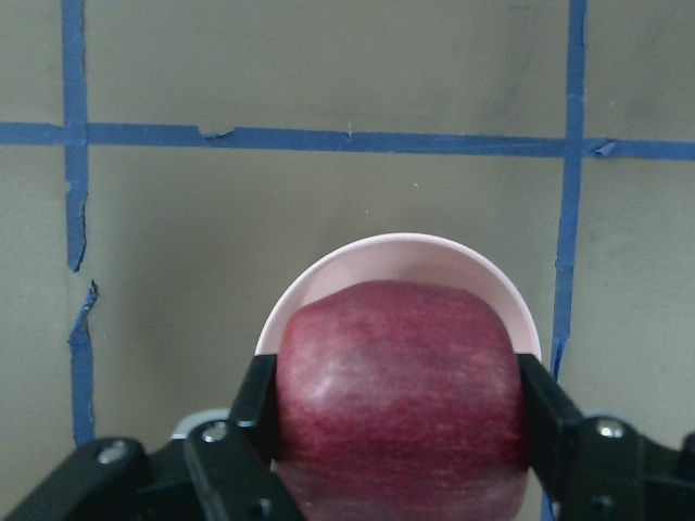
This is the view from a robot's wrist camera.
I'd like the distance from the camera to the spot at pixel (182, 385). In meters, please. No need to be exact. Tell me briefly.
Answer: Seen from the camera, the spot at pixel (182, 385) lies at a depth of 0.25 meters.
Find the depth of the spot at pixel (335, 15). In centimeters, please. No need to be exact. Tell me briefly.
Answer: The depth of the spot at pixel (335, 15) is 24 centimeters.
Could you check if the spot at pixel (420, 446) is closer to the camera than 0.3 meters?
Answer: yep
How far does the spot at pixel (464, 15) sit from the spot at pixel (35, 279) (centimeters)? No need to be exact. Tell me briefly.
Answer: The spot at pixel (35, 279) and the spot at pixel (464, 15) are 24 centimeters apart.
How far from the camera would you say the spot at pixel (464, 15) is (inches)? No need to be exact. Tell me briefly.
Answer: The depth of the spot at pixel (464, 15) is 10 inches.
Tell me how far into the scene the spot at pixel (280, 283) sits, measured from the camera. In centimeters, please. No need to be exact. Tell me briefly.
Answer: From the viewpoint of this photo, the spot at pixel (280, 283) is 25 centimeters away.
